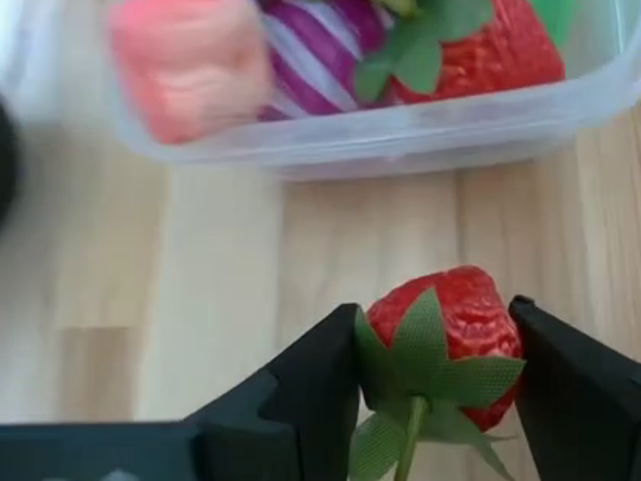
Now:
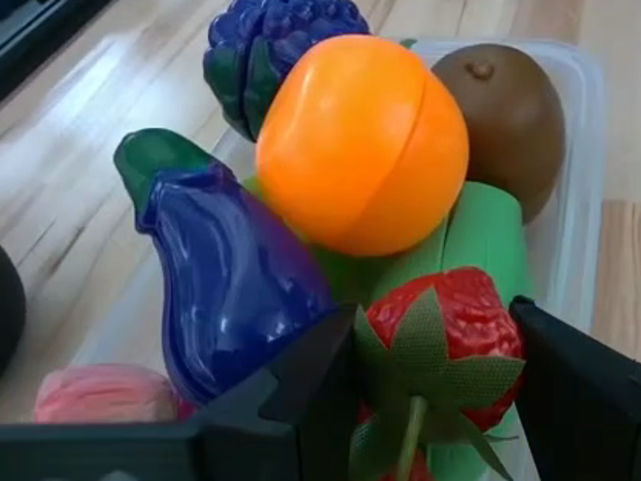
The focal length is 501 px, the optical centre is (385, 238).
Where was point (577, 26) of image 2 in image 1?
out of view
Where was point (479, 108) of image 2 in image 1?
out of view
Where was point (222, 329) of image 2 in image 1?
out of view
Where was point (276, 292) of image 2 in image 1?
out of view
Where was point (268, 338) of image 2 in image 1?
out of view
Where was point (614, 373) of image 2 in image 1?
on the gripper
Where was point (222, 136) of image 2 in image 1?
out of view
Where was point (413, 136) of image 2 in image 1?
out of view
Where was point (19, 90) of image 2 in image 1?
out of view
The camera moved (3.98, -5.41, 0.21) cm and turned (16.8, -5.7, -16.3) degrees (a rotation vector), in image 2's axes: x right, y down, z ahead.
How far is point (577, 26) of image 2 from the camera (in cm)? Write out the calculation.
Same point in image 1: out of view, so can't triangulate
Depth: about 26.2 cm
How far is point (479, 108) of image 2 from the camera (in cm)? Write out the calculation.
Same point in image 1: out of view, so can't triangulate
Depth: about 14.1 cm
